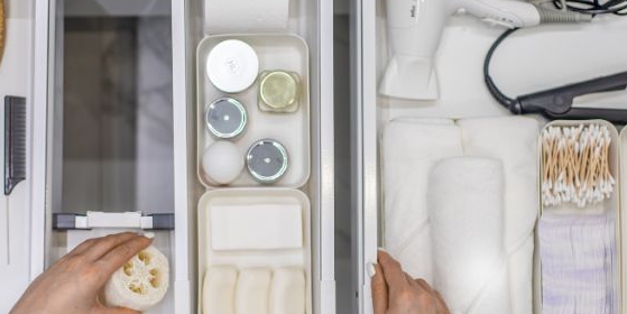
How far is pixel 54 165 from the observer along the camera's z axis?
1021mm

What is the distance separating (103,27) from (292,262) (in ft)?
1.56

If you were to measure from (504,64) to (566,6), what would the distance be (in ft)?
0.42

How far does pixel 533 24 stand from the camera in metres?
1.04

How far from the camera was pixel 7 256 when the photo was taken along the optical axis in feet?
3.47

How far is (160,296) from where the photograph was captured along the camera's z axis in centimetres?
97

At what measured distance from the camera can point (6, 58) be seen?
1.08 metres

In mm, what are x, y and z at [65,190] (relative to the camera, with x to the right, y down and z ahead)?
(-384, 51, 1100)

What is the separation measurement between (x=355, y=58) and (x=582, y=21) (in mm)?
360

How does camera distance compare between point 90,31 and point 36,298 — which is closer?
point 36,298

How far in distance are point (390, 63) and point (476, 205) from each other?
0.25m

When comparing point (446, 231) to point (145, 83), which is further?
point (145, 83)

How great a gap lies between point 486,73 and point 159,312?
0.60 meters

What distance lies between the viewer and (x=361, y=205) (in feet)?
3.10

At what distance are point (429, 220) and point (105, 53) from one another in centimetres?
57

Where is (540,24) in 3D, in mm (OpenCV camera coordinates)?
(342, -201, 1065)

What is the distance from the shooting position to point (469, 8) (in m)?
1.02

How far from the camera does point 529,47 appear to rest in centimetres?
107

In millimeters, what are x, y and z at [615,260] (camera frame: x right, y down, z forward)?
(414, 142, 955)

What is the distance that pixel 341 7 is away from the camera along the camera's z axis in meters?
1.11
